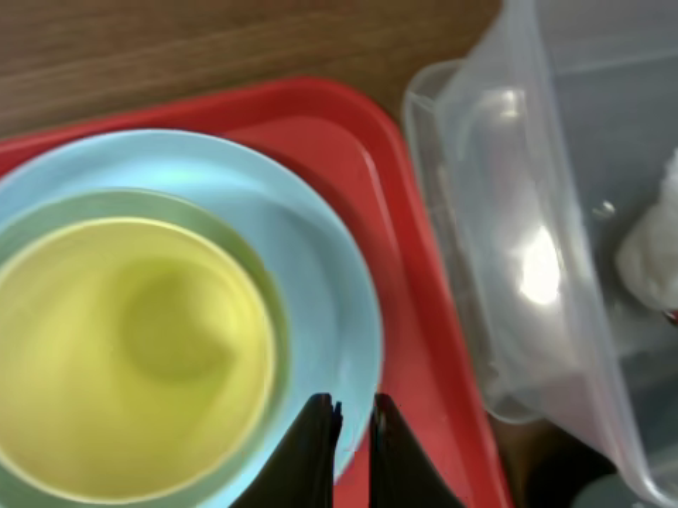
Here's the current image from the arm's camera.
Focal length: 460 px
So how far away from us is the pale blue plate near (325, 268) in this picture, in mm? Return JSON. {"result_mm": 213}
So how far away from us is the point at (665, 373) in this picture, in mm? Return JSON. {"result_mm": 251}
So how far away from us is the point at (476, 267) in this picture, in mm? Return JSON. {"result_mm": 230}
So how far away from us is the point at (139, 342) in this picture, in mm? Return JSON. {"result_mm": 203}
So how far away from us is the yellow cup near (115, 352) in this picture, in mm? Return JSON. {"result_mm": 198}
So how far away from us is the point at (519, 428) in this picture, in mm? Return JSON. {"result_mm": 237}
